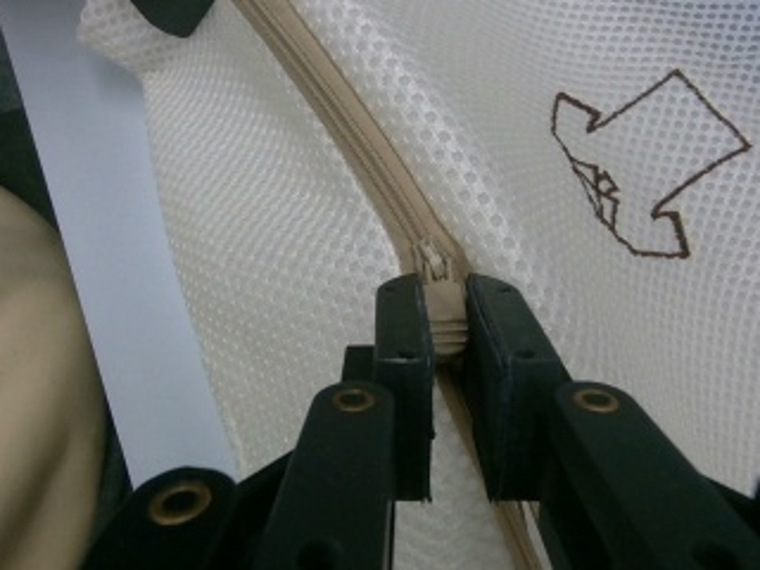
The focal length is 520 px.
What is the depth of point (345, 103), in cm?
10.7
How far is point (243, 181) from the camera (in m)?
0.138
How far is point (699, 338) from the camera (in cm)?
15.7
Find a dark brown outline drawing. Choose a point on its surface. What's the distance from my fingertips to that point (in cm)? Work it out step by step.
Where the fingertips would meet: at (438, 324), depth ~ 11.2 cm
Dark brown outline drawing: at (644, 167), depth ~ 16.9 cm
Forward = object depth - fingertip depth = 16.9 - 11.2 = 5.7 cm
Right of the fingertips ~ 7.3 cm
Down from the fingertips ~ -4.7 cm
Straight-line distance = sqrt(forward**2 + right**2 + down**2) = sqrt(5.7**2 + 7.3**2 + (-4.7)**2) = 10.4 cm
